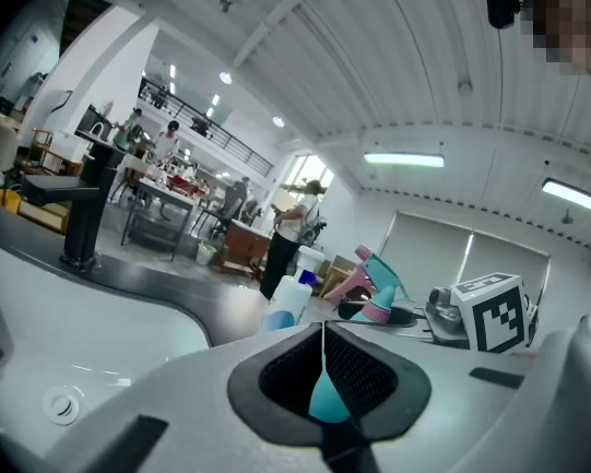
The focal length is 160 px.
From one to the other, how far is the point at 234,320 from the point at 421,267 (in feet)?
11.95

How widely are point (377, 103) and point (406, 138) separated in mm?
635

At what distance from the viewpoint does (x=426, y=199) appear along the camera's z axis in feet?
9.47

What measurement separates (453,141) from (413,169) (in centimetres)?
105.7

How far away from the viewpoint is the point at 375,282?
15.5 cm

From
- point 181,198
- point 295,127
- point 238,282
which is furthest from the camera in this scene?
point 295,127

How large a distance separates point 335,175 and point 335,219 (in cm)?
125.1

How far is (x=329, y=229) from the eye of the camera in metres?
4.41

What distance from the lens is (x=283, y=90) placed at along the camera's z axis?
2119mm

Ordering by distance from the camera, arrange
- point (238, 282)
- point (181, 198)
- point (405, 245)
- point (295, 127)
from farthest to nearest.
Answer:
point (405, 245)
point (295, 127)
point (238, 282)
point (181, 198)

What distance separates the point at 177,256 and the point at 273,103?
266.5 centimetres

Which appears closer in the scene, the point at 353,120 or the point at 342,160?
the point at 353,120

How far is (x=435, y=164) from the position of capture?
156.0 cm

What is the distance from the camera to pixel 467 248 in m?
2.21

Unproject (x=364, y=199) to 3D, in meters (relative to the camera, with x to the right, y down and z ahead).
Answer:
(1.753, -0.973, 3.965)

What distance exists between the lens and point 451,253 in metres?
2.39

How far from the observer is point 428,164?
1628 mm

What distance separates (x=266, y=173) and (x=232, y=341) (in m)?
6.43

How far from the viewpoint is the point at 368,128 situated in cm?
210.3

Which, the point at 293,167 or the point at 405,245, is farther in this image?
the point at 293,167

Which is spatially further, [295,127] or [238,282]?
[295,127]

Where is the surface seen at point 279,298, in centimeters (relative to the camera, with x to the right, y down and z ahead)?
(-2.3, 8.2, 21.0)

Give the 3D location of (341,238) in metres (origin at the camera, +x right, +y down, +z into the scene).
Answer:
(1.167, 0.054, 4.093)
